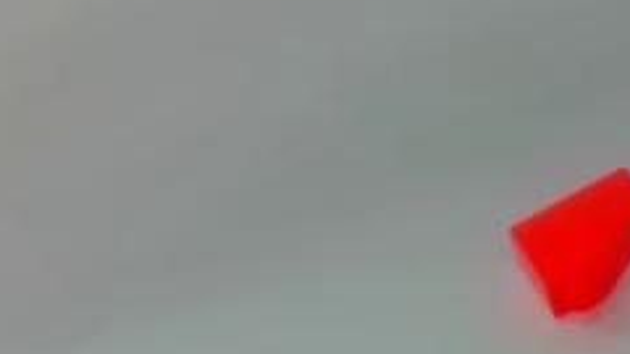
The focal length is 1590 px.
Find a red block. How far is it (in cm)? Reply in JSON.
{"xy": [581, 245], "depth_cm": 36.3}
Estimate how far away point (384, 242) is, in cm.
39.5
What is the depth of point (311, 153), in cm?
41.7
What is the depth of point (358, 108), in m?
0.42
